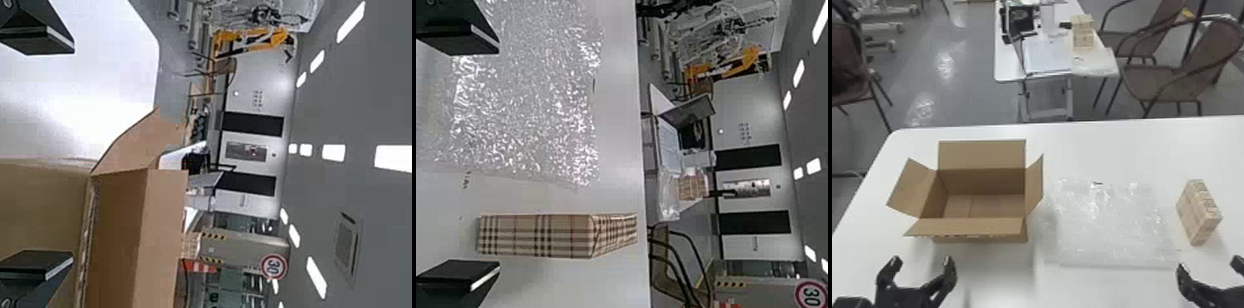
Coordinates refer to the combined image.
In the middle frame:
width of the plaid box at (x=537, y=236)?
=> ~3.1 cm
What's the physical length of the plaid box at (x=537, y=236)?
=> ~14.2 cm
